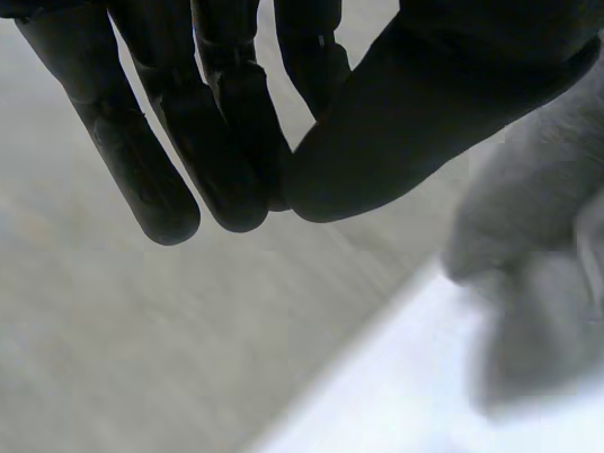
What is the depth value of the point at column 151, row 399? Answer in mm. Leave out the unit. 591
How far away does the point at column 307, row 369 sit from the point where this was shot? Answer in mm. Leave out the unit. 640
For this image, determine the depth of the point at column 290, row 258. Answer in mm. Leave out the unit. 651
